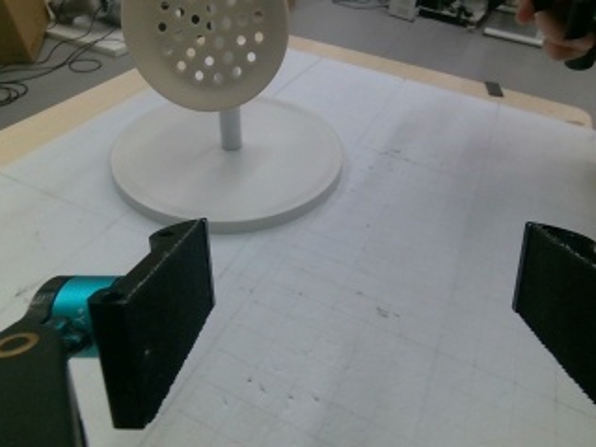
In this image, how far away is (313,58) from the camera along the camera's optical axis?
578 millimetres

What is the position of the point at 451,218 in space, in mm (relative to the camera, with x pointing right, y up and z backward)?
(133, 4, -341)

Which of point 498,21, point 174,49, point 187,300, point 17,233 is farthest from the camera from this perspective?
point 498,21

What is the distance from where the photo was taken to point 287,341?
0.824 feet

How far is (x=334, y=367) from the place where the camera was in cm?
24.0

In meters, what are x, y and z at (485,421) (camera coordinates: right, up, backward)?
(0.105, -0.111, -0.218)

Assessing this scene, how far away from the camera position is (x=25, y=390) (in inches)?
2.07

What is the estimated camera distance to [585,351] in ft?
0.24

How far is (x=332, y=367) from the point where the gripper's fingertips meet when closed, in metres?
0.15

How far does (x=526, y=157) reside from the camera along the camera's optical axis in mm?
418

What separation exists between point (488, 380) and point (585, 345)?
18.6cm

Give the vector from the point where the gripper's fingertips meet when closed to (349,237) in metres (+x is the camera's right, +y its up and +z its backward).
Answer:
(0.024, -0.004, -0.206)

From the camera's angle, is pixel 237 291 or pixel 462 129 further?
pixel 462 129

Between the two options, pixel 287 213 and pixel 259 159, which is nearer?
pixel 287 213

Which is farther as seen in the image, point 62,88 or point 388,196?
point 62,88

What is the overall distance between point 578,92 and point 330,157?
7.678ft

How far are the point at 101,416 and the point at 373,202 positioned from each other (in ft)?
0.81

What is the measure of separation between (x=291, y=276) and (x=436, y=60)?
2340mm

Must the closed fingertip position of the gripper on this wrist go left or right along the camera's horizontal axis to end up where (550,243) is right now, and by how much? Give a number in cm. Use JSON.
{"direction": "right", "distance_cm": 3.9}

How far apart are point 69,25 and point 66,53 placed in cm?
27.6

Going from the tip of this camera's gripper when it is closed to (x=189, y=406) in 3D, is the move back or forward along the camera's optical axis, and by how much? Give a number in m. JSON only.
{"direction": "forward", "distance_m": 0.108}

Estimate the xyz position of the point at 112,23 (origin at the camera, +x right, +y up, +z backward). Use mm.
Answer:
(-985, 1069, -2213)

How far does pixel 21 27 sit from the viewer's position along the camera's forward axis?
6.167 feet

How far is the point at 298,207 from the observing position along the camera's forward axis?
0.33 m

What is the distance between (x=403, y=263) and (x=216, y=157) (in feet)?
0.62

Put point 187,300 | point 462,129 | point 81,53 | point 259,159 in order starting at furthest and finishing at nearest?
point 81,53
point 462,129
point 259,159
point 187,300

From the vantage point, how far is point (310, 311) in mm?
267
